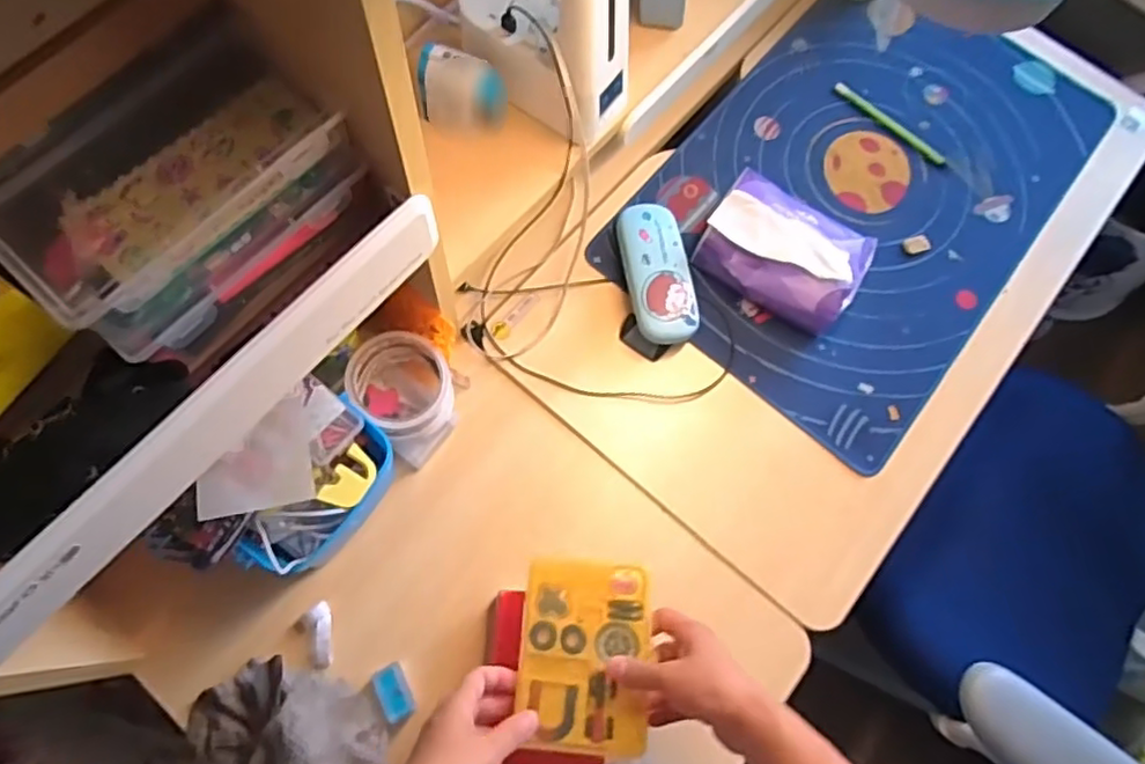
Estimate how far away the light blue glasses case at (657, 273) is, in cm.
74.3
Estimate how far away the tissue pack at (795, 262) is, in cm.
74.4
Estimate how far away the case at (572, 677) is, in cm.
56.6
